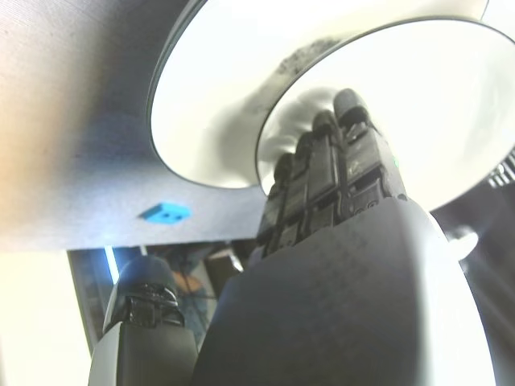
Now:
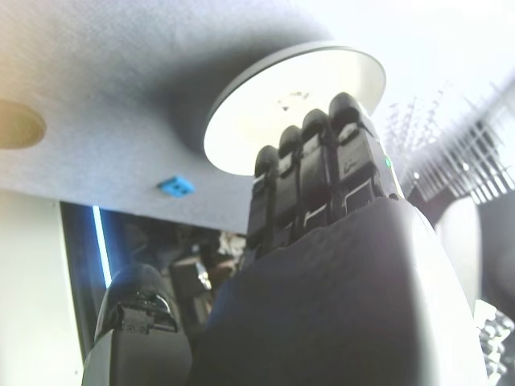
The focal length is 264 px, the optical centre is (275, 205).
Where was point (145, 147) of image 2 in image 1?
[96, 182]
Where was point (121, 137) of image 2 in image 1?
[50, 177]
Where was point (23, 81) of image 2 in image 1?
out of view
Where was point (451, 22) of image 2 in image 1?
out of view
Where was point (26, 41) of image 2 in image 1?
out of view
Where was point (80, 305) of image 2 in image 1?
[94, 339]
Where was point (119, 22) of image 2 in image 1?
out of view
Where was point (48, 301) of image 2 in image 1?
[60, 339]
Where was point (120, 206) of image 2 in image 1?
[103, 243]
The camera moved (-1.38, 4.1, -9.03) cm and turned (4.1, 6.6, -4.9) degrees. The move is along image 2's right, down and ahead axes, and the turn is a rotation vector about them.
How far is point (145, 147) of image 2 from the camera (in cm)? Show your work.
In image 1: (96, 182)
Lens distortion: small
Corrected for the turn = (96, 182) rotated by (-4.1, -6.6, 4.9) degrees = (51, 182)
Disparity in x = 51 - 145 = -94 px
Pixels from centre = 51 - 275 = -224 px
Depth = (focal length * move right - pixels from centre * move ahead) / disparity = (264 * (-1.38) - (-224) * (-9.03)) / (-94) = (-364.32 - 2022.72) / (-94) = -2387.04 / (-94) = 25.4 cm
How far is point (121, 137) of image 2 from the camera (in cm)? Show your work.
In image 1: (50, 177)
Lens distortion: small
Corrected for the turn = (50, 177) rotated by (-4.1, -6.6, 4.9) degrees = (-3, 171)
Disparity in x = -3 - 121 = -124 px
Pixels from centre = -3 - 275 = -278 px
Depth = (focal length * move right - pixels from centre * move ahead) / disparity = (264 * (-1.38) - (-278) * (-9.03)) / (-124) = (-364.32 - 2510.34) / (-124) = -2874.66 / (-124) = 23.2 cm
